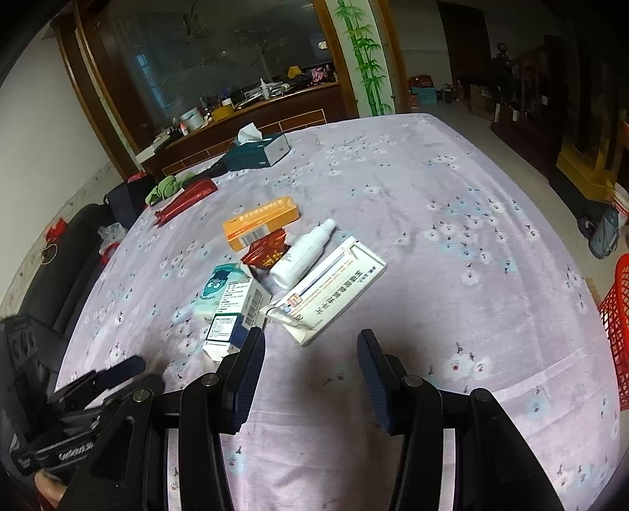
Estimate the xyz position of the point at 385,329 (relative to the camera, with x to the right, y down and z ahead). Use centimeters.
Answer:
(6.4, 5.0, 19.5)

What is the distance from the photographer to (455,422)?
0.199ft

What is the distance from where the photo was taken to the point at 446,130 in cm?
42.5

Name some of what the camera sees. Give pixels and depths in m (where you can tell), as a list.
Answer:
- red basket [617,314]
- flat white box [334,288]: 0.221 m
- dark green tissue box [261,150]: 0.465 m
- orange box [261,221]: 0.315 m
- long red pouch [187,200]: 0.489 m
- lilac flowered cloth [432,203]: 0.278 m

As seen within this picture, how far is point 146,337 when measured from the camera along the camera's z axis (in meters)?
0.268

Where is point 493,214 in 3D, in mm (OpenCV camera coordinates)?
(232, -73, 235)

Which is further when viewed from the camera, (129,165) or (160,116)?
(129,165)

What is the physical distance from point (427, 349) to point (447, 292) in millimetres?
60

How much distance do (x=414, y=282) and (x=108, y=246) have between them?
1.399 m

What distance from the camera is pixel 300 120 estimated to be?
924 mm

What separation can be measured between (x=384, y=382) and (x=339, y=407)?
10.8 cm

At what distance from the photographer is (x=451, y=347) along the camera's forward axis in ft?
0.539

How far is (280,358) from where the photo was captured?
0.205 meters

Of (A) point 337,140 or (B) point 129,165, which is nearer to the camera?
(A) point 337,140

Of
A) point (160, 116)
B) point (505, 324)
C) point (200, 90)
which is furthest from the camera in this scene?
point (160, 116)

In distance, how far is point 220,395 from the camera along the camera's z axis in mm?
71

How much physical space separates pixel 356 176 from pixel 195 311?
1.020 feet

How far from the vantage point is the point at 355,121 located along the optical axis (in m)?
0.576
